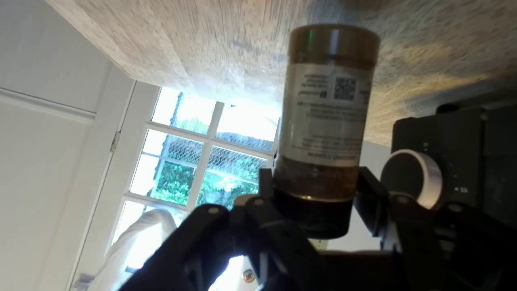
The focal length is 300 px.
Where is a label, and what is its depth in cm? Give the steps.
Pixel: (327, 89)
Endpoints: (318, 164), (330, 65)
Size in pixels = √((330 − 318)² + (164 − 65)²) = 100 px
True size ≈ 4.4 cm
Depth = focal length × true size / size in pixels = 300 × 4.4 / 100 = 13.2 cm
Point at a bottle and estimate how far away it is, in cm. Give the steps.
Pixel: (333, 51)
Endpoints: (281, 123), (362, 137)
Size in pixels = √((362 − 281)² + (137 − 123)²) = 82 px
True size ≈ 3.8 cm
Depth = focal length × true size / size in pixels = 300 × 3.8 / 82 = 13.9 cm
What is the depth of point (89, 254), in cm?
176.9
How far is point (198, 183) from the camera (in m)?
1.931
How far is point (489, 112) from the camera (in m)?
0.166
